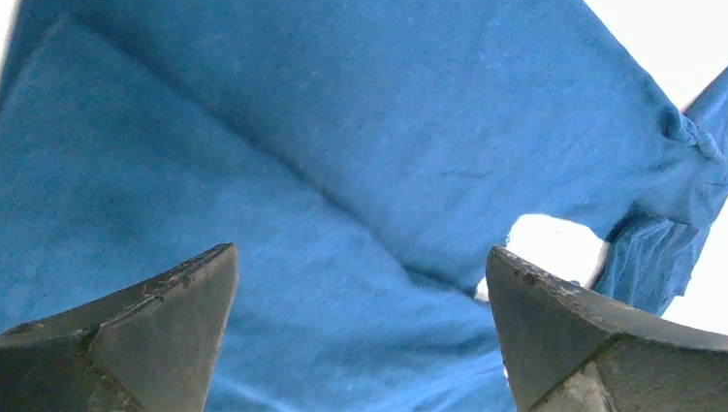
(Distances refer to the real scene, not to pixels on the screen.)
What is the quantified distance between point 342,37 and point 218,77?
0.053 m

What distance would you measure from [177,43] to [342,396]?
0.689 ft

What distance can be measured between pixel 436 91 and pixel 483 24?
4.1 cm

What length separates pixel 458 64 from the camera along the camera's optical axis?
0.206m

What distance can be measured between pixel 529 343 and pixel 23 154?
0.530ft

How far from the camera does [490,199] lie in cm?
25.6

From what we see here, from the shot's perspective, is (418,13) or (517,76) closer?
(418,13)

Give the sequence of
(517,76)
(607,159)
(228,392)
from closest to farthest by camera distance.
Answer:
(228,392) → (517,76) → (607,159)

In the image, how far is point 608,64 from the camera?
0.266 metres

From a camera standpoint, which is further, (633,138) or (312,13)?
(633,138)

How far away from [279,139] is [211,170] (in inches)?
1.18

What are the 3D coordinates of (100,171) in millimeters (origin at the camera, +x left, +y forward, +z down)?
(92, 144, -12)

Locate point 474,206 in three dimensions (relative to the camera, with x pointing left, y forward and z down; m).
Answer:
(-0.066, 0.250, 0.000)

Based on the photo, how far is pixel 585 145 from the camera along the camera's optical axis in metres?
0.286

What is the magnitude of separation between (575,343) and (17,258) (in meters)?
0.171

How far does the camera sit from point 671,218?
40.2 cm

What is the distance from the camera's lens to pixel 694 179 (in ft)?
1.312

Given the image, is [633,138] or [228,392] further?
[633,138]

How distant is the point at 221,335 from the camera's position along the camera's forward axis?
13.4 cm

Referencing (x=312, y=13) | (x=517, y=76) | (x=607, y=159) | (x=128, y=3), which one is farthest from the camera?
(x=607, y=159)

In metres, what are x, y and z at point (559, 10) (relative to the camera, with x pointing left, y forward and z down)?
(-0.109, 0.228, -0.109)

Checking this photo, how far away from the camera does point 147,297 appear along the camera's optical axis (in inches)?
3.70

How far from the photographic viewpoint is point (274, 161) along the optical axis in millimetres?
176
